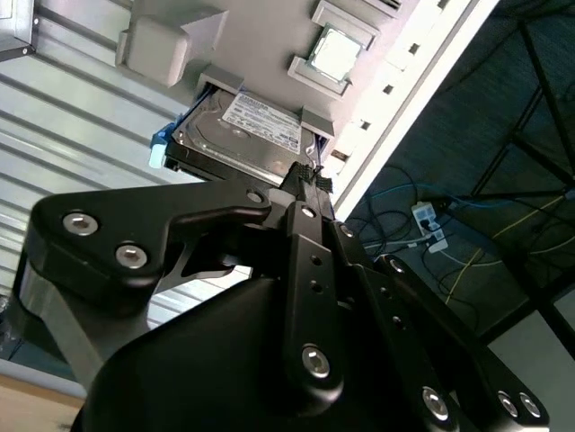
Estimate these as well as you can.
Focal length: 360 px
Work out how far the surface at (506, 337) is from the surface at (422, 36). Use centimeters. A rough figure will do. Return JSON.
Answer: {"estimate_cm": 173}
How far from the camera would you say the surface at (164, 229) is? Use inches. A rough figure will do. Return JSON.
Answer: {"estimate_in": 3}
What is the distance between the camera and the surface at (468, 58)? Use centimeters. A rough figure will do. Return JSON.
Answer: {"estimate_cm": 106}
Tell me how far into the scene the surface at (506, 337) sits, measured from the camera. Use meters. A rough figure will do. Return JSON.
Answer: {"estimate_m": 1.61}
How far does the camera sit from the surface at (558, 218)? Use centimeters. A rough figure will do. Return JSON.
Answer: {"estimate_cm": 128}
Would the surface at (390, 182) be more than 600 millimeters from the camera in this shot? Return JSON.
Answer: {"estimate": true}
